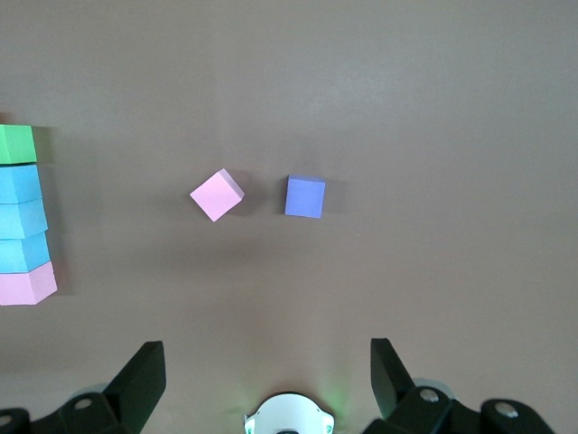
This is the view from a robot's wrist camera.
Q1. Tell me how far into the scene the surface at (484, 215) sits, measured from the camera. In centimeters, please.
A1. The camera is separated from the surface at (484, 215) by 63.7 cm.

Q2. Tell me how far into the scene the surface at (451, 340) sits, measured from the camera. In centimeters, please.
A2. The camera is separated from the surface at (451, 340) by 70.0 cm.

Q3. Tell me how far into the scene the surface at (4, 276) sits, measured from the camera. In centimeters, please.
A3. The camera is separated from the surface at (4, 276) by 60.0 cm.

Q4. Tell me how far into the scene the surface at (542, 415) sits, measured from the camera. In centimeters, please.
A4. The camera is separated from the surface at (542, 415) by 74.3 cm.

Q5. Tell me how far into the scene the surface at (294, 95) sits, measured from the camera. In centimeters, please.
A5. The camera is separated from the surface at (294, 95) by 58.7 cm.

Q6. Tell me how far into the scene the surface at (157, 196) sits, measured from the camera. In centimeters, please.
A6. The camera is separated from the surface at (157, 196) by 62.8 cm.

